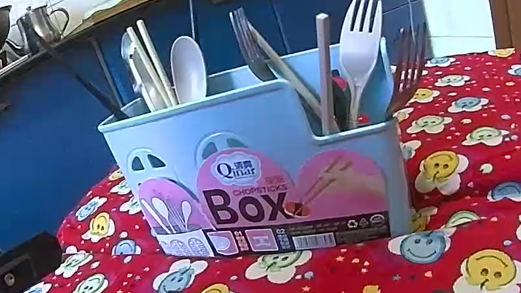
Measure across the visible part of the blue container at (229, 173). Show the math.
Physical span ≈ 12.7 cm
Opposite edges: (239, 68), (272, 252)
Apparent span = sqrt((272 - 239)^2 + (252 - 68)^2) = 187 px
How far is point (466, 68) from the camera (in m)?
0.439
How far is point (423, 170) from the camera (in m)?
0.285
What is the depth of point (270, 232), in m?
0.252
